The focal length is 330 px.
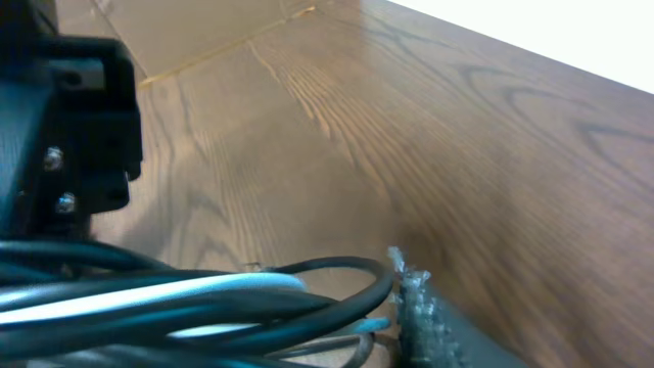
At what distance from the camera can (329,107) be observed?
0.557m

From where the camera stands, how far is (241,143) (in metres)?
0.551

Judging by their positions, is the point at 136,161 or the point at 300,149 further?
the point at 300,149

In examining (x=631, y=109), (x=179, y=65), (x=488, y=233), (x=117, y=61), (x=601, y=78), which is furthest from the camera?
(x=179, y=65)

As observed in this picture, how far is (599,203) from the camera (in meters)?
0.326

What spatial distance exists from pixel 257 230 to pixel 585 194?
363mm

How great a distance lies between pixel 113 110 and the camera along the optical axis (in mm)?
126

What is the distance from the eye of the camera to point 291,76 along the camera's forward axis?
2.184ft

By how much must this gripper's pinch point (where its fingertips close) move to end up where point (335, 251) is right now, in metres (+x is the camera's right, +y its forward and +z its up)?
(0.013, 0.272, -0.042)

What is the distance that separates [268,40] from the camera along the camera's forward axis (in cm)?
81.8

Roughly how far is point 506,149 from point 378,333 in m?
0.268

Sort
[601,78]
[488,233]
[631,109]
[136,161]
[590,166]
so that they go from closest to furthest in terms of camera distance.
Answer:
[136,161] < [488,233] < [590,166] < [631,109] < [601,78]

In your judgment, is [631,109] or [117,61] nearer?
[117,61]

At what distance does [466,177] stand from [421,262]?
0.409 ft

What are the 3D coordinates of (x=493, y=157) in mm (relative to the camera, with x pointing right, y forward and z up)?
(204, 398, 29)

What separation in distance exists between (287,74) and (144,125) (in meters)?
0.316

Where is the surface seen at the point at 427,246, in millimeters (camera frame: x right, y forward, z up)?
(107, 342, -67)

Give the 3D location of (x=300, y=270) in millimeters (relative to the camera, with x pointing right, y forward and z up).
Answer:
(-25, 362, -96)

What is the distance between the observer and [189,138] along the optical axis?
0.603 metres

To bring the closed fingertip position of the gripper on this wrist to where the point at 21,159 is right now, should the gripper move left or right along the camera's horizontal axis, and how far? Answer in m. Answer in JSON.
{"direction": "left", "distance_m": 0.076}

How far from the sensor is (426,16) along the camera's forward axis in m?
0.694

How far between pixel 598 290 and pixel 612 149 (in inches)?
7.00

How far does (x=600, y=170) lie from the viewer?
1.150 feet

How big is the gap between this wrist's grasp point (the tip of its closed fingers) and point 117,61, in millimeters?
109

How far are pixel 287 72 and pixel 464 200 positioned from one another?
1.507ft

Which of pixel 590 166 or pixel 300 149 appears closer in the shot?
pixel 590 166

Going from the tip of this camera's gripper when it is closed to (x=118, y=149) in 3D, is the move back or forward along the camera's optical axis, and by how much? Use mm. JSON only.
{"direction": "forward", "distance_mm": 39}
